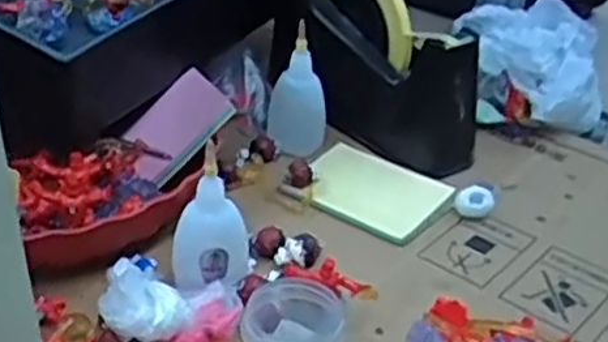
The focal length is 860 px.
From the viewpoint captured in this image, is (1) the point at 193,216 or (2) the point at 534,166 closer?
(1) the point at 193,216

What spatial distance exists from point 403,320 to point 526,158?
216mm

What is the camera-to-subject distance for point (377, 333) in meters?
0.50

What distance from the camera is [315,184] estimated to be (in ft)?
2.00

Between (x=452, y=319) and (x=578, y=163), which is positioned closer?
(x=452, y=319)

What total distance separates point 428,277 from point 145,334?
0.634 ft

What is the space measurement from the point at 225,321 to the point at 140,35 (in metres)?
0.28

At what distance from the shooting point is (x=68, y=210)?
0.53 meters

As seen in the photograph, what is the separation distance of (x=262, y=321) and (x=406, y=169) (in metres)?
0.20

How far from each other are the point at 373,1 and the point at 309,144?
12.0 centimetres

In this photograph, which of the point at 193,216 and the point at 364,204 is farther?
the point at 364,204

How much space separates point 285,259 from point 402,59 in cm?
19.4

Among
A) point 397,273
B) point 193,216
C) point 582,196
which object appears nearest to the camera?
point 193,216

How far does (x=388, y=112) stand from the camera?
680mm

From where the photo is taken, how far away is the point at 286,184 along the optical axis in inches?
24.18

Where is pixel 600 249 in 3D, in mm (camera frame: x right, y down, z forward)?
(199, 53, 589)

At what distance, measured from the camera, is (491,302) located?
1.739 ft

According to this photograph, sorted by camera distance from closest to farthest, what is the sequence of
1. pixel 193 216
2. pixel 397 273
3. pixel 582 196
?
pixel 193 216 → pixel 397 273 → pixel 582 196

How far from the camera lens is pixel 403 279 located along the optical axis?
0.55 meters

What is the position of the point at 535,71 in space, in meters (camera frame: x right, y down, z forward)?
(0.174, -0.075, 0.664)

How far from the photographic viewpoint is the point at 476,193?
1.934ft

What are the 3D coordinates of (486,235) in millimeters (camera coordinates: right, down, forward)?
(122, 44, 585)

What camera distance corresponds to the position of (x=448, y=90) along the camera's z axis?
2.030 ft
